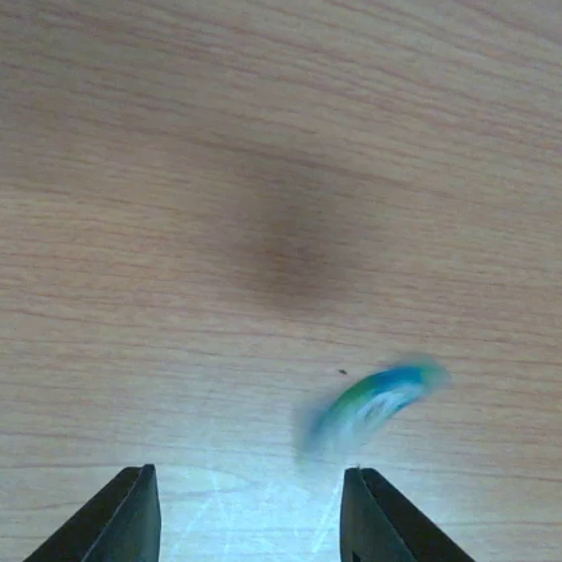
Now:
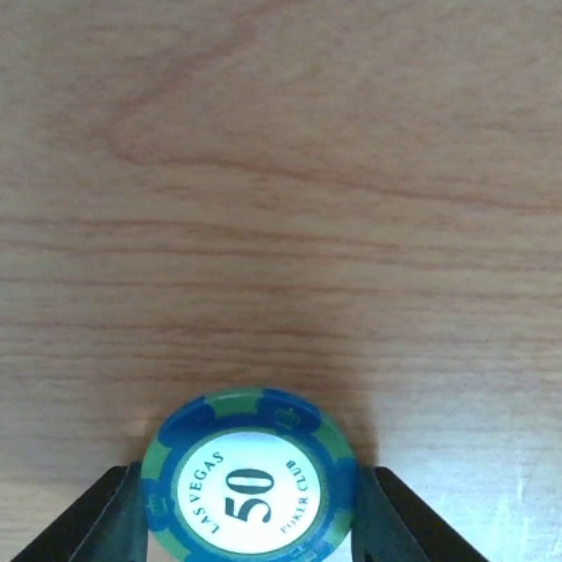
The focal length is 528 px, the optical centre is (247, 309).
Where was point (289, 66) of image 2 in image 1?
out of view
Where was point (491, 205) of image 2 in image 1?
[494, 17]
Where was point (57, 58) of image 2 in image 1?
out of view
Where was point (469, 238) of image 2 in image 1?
[482, 34]
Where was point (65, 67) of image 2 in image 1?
out of view
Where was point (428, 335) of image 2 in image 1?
[453, 89]
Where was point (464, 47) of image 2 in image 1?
out of view
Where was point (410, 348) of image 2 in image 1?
[443, 95]
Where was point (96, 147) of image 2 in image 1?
out of view
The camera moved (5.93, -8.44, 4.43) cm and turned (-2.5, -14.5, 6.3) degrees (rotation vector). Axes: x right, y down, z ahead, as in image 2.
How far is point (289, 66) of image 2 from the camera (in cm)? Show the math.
In image 1: out of view, so can't triangulate
Estimated depth ≈ 7.7 cm
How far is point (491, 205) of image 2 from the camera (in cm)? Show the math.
In image 1: (494, 17)
Lens distortion: small
Corrected for the turn = (494, 17) rotated by (2.5, 14.5, -6.3) degrees = (649, -106)
Shift in y = -106 - 205 = -311 px
Pixels from centre = -106 - 309 = -415 px
Depth = (focal length × move down - pixels from centre × move ahead) / shift = (528 × (-8.44) - (-415) × 4.43) / (-311) = (-4456.32 - (-1838.45)) / (-311) = -2617.87 / (-311) = 8.4 cm
